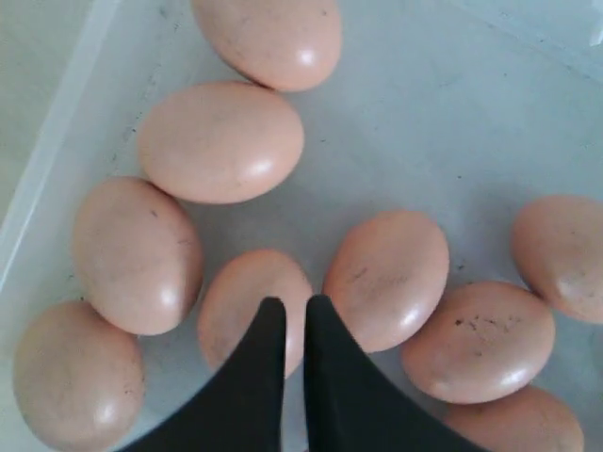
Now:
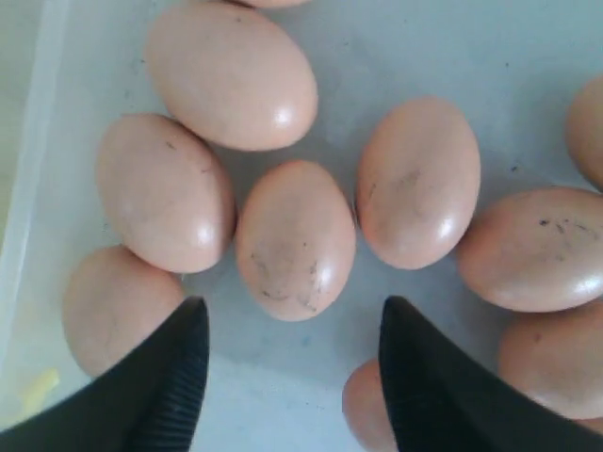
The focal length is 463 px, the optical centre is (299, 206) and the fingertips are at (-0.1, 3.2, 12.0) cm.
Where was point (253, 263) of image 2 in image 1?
[213, 331]
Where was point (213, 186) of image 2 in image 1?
[185, 257]
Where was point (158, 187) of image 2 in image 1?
[133, 252]
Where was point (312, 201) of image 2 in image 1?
[278, 285]
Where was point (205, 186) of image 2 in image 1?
[178, 256]
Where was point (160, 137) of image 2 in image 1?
[146, 204]
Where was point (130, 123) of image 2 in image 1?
[117, 187]
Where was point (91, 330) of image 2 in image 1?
[43, 387]
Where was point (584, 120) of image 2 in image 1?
[525, 234]
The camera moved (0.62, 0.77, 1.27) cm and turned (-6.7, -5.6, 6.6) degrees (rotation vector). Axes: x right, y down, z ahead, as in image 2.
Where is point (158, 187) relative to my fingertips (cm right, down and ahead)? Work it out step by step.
Same point in image 1: (133, 252)
Lens distortion: small
Without the rotation = (133, 252) rotated by (6.7, 5.6, -6.6) degrees = (186, 213)
Disparity in x = 186 - 158 = 28 px
Pixels from centre = 186 - 299 = -113 px
Depth = (focal length * move right - pixels from centre * move ahead) / disparity = (463 * 0.62 - (-113) * 1.27) / 28 = (287.06 - (-143.51)) / 28 = 430.57 / 28 = 15.4 cm
Right of the camera = (x - centre x) * depth / focal length = (158 - 299) * 15.4 / 463 = -4.7 cm
Down from the camera = (y - centre y) * depth / focal length = (187 - 206) * 15.4 / 463 = -0.6 cm
From the fingertips = (right, down, depth) - fingertips = (-4.7, -0.6, 15.4) - (-0.1, 3.2, 12.0) = (-4.6, -3.8, 3.4) cm
Between the fingers? no
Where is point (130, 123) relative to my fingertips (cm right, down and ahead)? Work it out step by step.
Same point in image 1: (117, 187)
Lens distortion: small
Without the rotation = (117, 187) rotated by (6.7, 5.6, -6.6) degrees = (162, 152)
Disparity in x = 162 - 130 = 32 px
Pixels from centre = 162 - 299 = -137 px
Depth = (focal length * move right - pixels from centre * move ahead) / disparity = (463 * 0.62 - (-137) * 1.27) / 32 = (287.06 - (-173.99)) / 32 = 461.05 / 32 = 14.4 cm
Right of the camera = (x - centre x) * depth / focal length = (130 - 299) * 14.4 / 463 = -5.3 cm
Down from the camera = (y - centre y) * depth / focal length = (123 - 206) * 14.4 / 463 = -2.6 cm
From the fingertips = (right, down, depth) - fingertips = (-5.3, -2.6, 14.4) - (-0.1, 3.2, 12.0) = (-5.2, -5.8, 2.4) cm
Between the fingers? no
